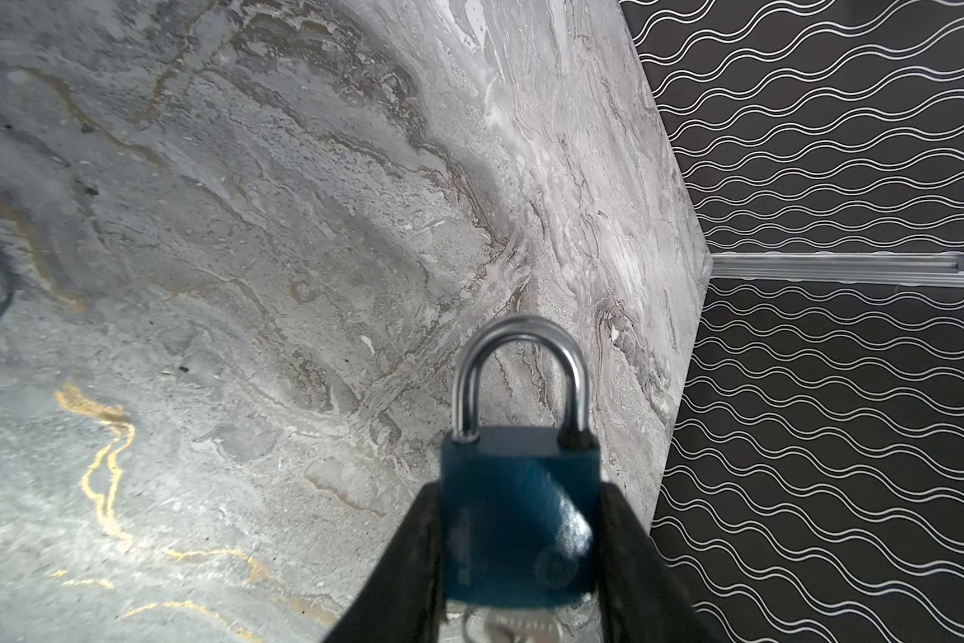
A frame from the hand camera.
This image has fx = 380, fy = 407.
Operator: Can I get the width of the padlock near [518, 478]?
Robot: About 1.4 inches.
Operator: distance from camera to the silver shackle near [515, 327]?
Robot: Somewhere near 3.4 inches.
Operator: Estimate depth: the padlock near [518, 478].
Robot: Its depth is about 3.2 inches.
